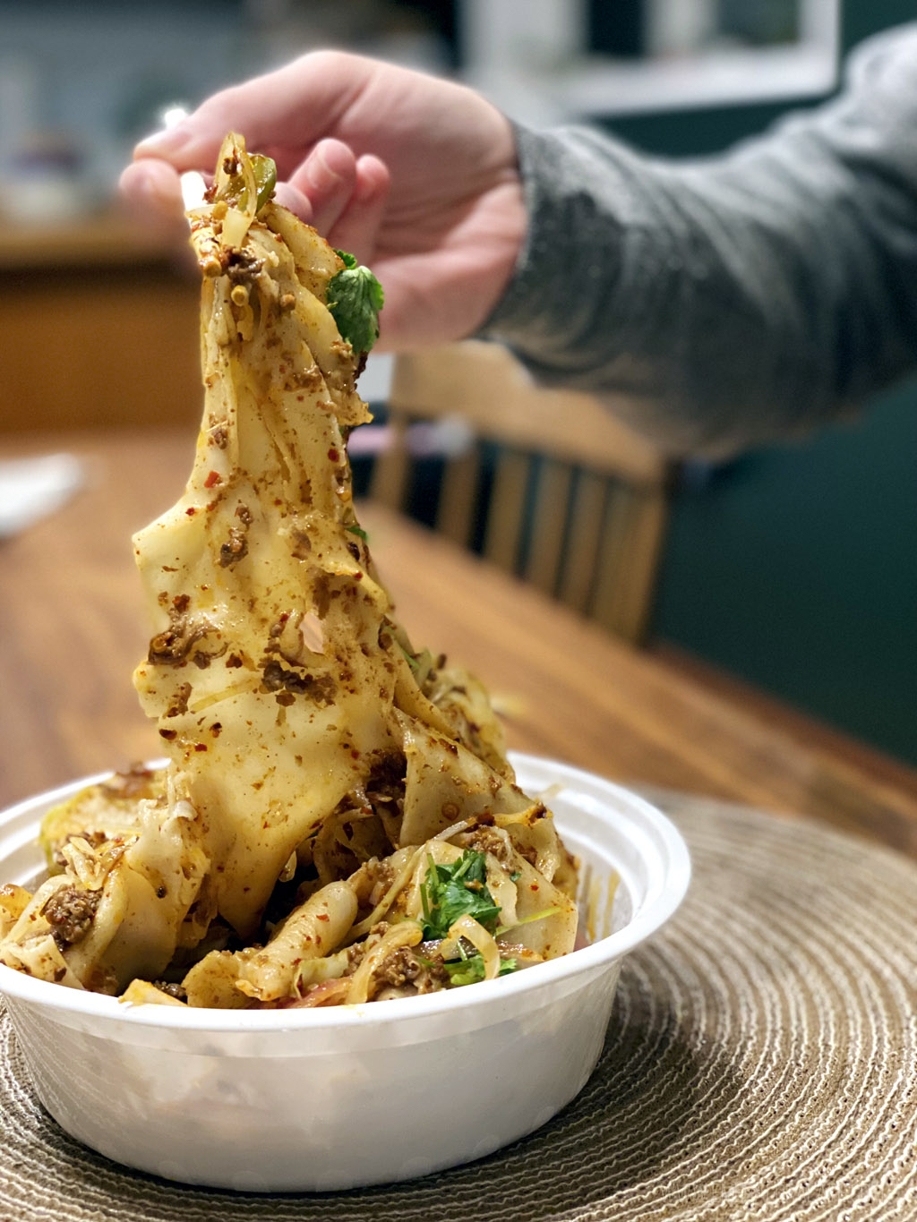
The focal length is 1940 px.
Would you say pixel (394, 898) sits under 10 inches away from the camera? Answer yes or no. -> no
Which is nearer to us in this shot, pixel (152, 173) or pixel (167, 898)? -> pixel (167, 898)
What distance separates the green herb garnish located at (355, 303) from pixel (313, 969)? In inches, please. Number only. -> 7.1
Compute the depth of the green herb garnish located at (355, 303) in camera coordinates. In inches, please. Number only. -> 21.0
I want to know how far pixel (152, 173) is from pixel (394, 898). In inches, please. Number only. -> 10.2
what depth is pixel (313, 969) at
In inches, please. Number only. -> 19.6
